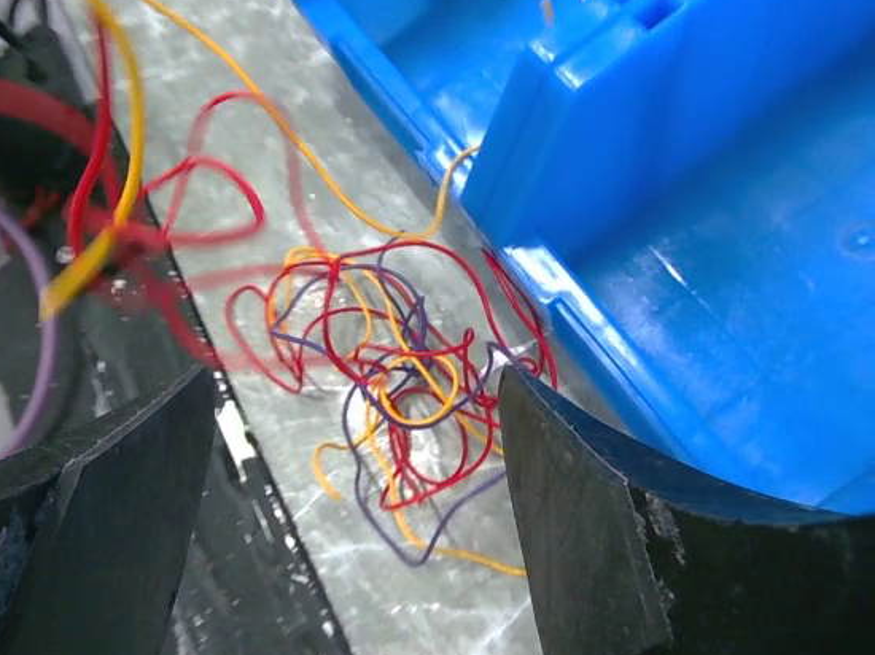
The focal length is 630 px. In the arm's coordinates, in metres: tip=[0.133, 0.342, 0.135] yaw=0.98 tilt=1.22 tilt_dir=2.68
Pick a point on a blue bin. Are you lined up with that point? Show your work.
Blue bin: at (668, 182)
Going straight down, the gripper lands at: (468, 438)
Error right in the picture ≈ 0.090 m
Error up in the picture ≈ 0.101 m
Picture right, in the arm's axes = (cos(yaw), sin(yaw)) = (cos(0.98), sin(0.98)) = (0.557, 0.830)
Picture up, in the arm's axes = (-sin(yaw), cos(yaw)) = (-0.830, 0.557)
Move = error right × picture right + error up × picture up = 0.090 × (0.557, 0.830) + 0.101 × (-0.830, 0.557) = (-0.034, 0.131) m
Target = tip + move = (0.133, 0.342) + (-0.034, 0.131) = (0.099, 0.473) m
Distance to move = √((-0.034)² + 0.131²) = 0.135 m
Lined up (within 0.02 m)? 0.135 ≥ 0.02, so no
